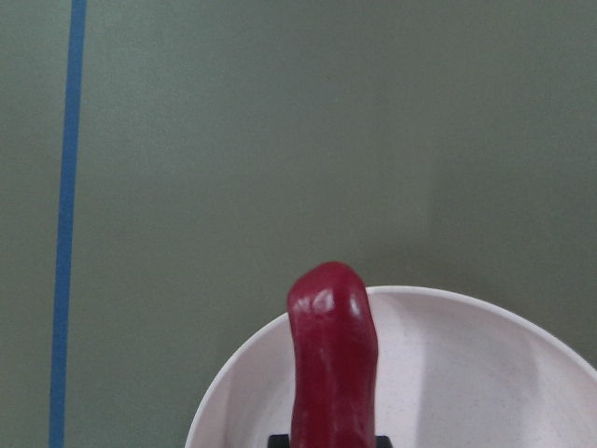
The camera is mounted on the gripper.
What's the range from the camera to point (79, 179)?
25.8 cm
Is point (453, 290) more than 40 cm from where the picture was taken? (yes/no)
no
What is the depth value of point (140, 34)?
25.3 cm
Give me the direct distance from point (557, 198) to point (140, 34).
24.0 cm
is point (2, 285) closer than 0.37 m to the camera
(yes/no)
yes
